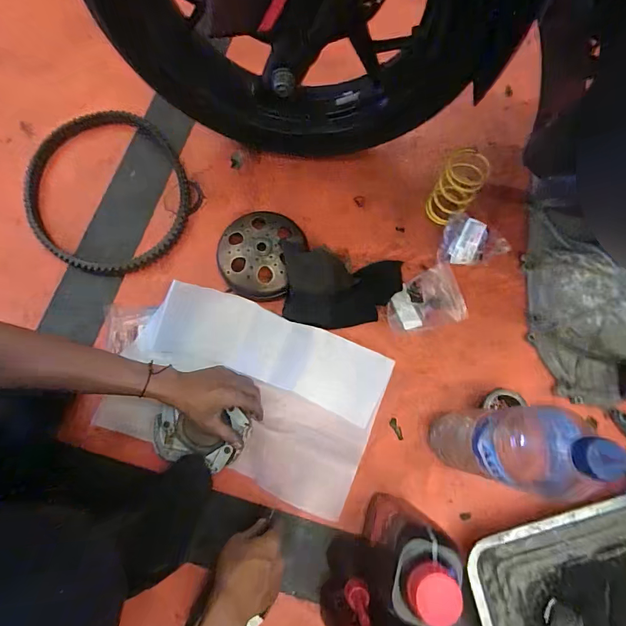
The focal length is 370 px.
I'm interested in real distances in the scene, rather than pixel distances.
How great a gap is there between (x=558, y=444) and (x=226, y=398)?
1.319 ft

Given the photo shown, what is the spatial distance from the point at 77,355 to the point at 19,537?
10.53 inches

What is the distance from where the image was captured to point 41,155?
726 mm

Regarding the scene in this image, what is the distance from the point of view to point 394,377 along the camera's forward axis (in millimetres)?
602

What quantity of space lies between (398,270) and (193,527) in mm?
508

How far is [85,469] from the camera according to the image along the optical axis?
54.6 cm

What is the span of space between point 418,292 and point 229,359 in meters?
0.341

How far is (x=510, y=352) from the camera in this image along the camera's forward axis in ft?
2.005

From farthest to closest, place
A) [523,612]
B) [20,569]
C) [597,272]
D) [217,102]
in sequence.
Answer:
[217,102] > [597,272] > [523,612] > [20,569]

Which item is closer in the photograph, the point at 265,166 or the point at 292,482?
the point at 292,482

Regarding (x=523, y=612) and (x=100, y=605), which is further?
(x=523, y=612)

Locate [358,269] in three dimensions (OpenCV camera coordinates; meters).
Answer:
(0.080, -0.077, 0.659)

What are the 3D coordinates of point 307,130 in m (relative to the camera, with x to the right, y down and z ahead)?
(-0.009, -0.330, 0.675)

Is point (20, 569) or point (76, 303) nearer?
point (20, 569)

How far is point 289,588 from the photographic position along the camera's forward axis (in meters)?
0.523

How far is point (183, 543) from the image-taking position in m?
0.530

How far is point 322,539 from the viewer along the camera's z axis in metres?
0.538

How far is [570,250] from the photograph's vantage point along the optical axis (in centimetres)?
61.7

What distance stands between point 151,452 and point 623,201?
842mm

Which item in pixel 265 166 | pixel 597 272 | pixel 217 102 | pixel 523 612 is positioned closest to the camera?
pixel 523 612

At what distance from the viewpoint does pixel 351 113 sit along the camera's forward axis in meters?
0.638

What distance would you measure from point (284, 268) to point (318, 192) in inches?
7.95

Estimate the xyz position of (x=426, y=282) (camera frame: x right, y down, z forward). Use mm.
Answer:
(197, -54, 648)
